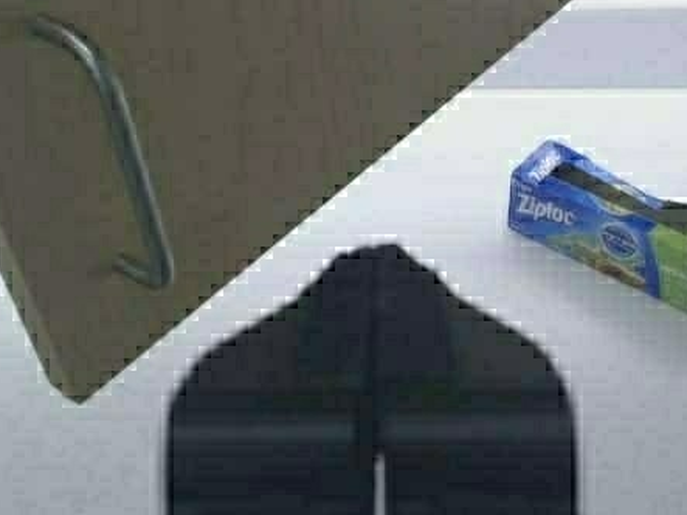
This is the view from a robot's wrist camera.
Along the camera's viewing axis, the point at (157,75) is 13.6 inches out.
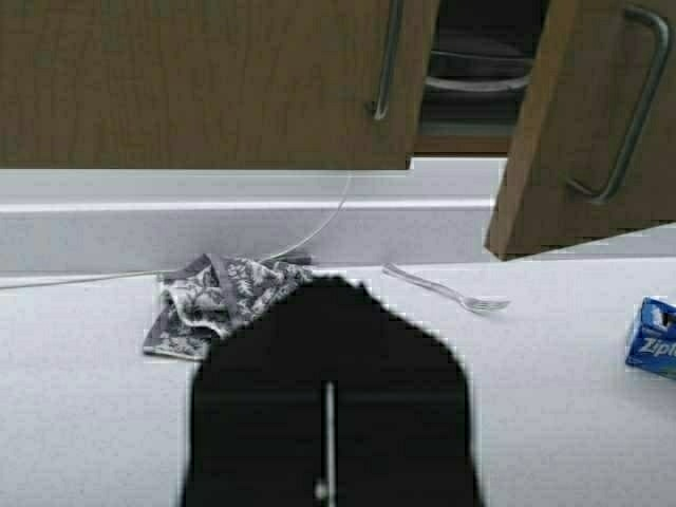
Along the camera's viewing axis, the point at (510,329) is 34.4 inches out.
